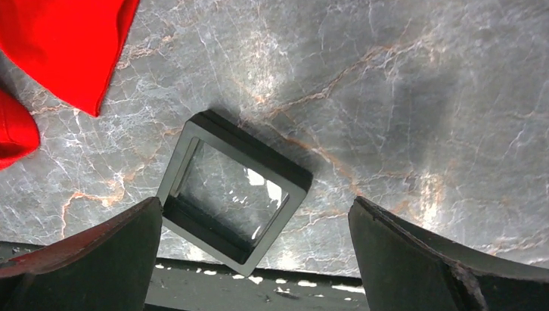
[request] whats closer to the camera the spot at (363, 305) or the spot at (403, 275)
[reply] spot at (403, 275)
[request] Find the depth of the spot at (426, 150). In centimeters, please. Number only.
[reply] 15.5
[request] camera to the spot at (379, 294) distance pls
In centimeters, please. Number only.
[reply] 11.4
